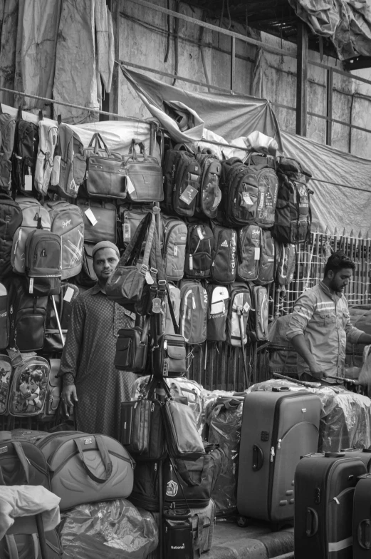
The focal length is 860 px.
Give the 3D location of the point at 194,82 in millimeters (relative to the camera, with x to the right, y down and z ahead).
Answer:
(123, -2612, 11367)

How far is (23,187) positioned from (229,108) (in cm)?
390

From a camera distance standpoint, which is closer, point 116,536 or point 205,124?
point 116,536

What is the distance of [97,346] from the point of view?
624cm

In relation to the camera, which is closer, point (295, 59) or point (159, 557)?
point (159, 557)

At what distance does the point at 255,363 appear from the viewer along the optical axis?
33.5 ft

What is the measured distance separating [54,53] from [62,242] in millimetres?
2652

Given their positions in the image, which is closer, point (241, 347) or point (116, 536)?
point (116, 536)

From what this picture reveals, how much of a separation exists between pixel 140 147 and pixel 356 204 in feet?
15.7

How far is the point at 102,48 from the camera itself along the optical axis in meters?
9.41

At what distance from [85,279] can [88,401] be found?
230 centimetres

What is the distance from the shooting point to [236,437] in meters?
6.77

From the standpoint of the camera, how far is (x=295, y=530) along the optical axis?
5.52 m

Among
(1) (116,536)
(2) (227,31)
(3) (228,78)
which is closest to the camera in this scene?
(1) (116,536)

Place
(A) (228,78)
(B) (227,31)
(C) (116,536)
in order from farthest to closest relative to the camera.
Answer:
1. (A) (228,78)
2. (B) (227,31)
3. (C) (116,536)

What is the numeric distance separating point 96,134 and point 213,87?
10.7ft

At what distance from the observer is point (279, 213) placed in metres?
10.3

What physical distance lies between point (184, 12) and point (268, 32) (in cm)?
181

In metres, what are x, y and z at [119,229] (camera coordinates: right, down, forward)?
(-0.66, -0.50, 8.57)

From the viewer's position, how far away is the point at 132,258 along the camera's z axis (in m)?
5.63

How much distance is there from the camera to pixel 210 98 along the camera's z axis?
10.6 meters

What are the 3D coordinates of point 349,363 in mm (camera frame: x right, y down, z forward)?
(1829, 935, 9570)

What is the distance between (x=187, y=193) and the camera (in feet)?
29.6
